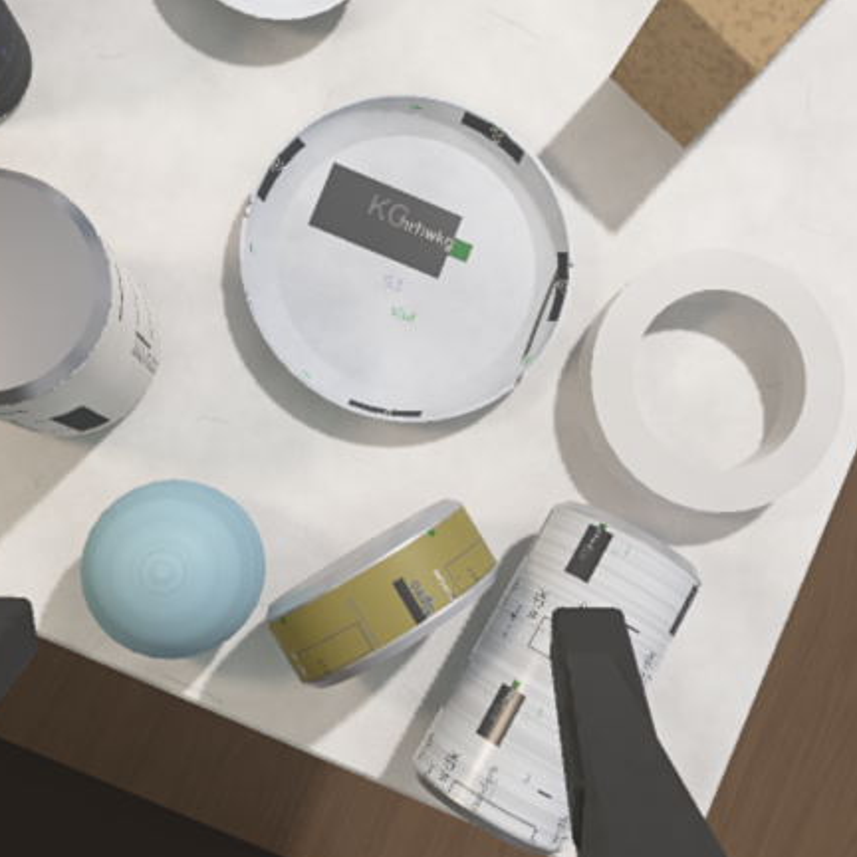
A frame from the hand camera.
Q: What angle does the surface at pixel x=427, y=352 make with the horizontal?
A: 0°
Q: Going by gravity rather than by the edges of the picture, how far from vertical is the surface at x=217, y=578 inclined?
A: 56°
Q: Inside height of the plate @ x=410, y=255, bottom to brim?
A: 0.5 in
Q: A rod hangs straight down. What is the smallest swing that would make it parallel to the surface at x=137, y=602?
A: 66°
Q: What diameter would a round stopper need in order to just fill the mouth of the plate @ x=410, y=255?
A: 5.3 in
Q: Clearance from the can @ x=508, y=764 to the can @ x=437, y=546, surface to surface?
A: 0.4 in
